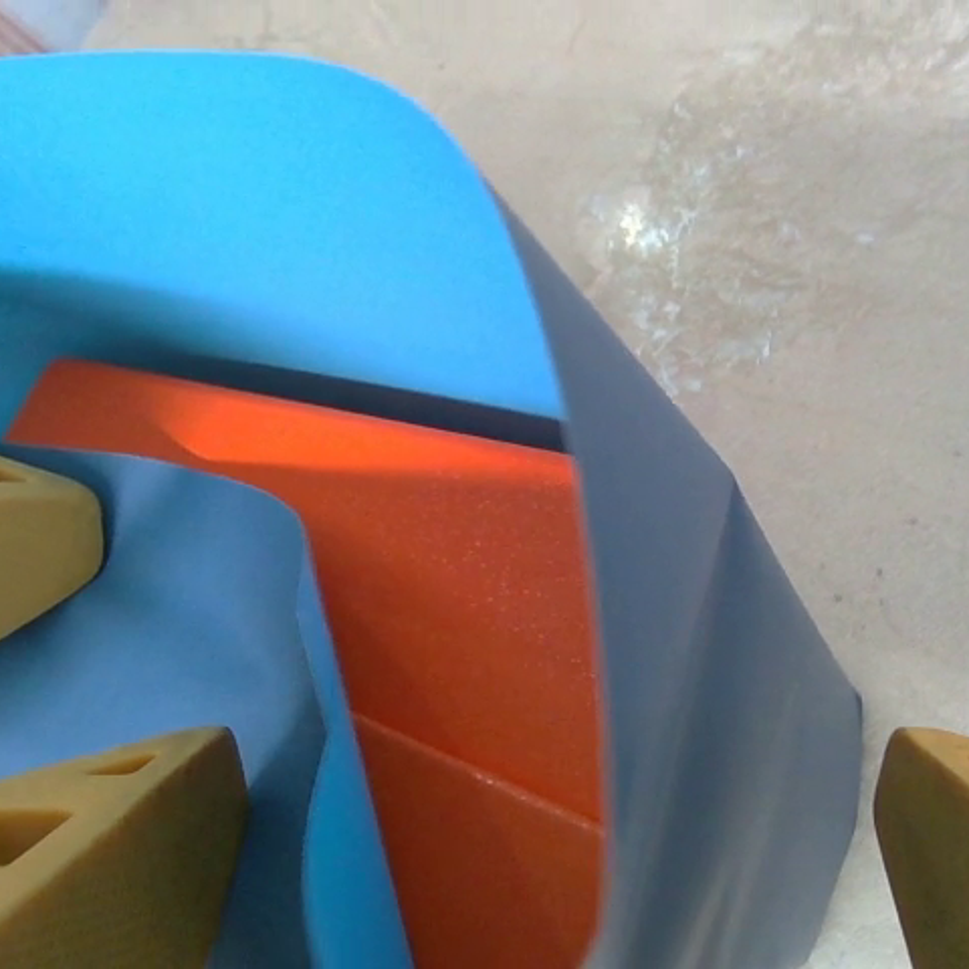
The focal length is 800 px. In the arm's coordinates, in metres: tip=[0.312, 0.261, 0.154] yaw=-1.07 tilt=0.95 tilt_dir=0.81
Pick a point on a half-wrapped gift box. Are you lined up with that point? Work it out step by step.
Half-wrapped gift box: pixel (479, 586)
Spot straight below the gripper: (560, 766)
Gap right in the picture ≈ -0.008 m
Gap up in the picture ≈ 0.021 m
Picture right, in the arm's axes = (cos(yaw), sin(yaw)) = (cos(-1.07), sin(-1.07)) = (0.480, -0.877)
Picture up, in the arm's axes = (-sin(yaw), cos(yaw)) = (0.877, 0.480)
Move = gap right × picture right + gap up × picture up = -0.008 × (0.480, -0.877) + 0.021 × (0.877, 0.480) = (0.015, 0.017) m
Target = tip + move = (0.312, 0.261) + (0.015, 0.017) = (0.327, 0.278) m
Distance to move = √(0.015² + 0.017²) = 0.023 m
Lined up (within 0.02 m)? 0.023 ≥ 0.02, so no
